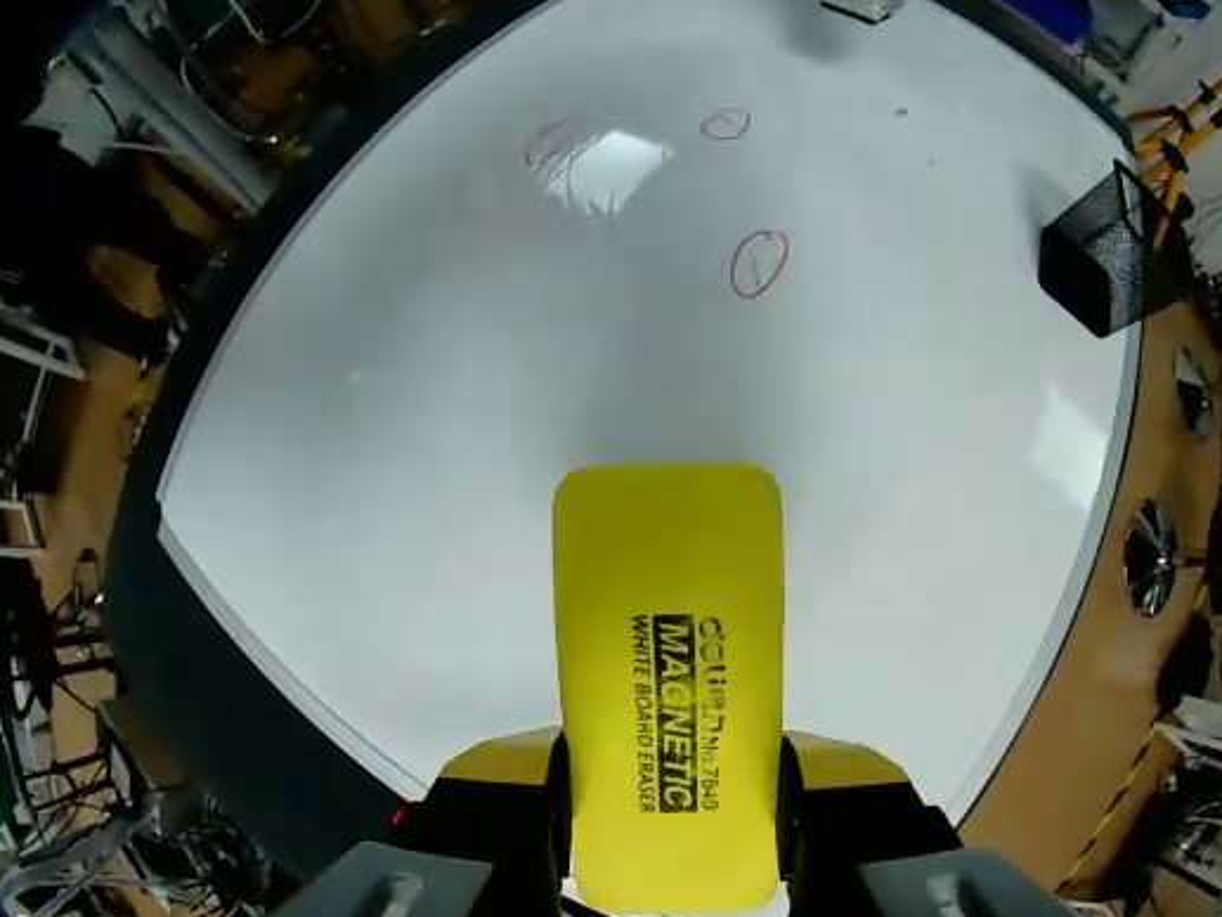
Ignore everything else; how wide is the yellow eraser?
43 mm
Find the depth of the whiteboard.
241 mm
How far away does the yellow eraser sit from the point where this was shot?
96 mm
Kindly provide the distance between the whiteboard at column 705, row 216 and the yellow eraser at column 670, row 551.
229 mm
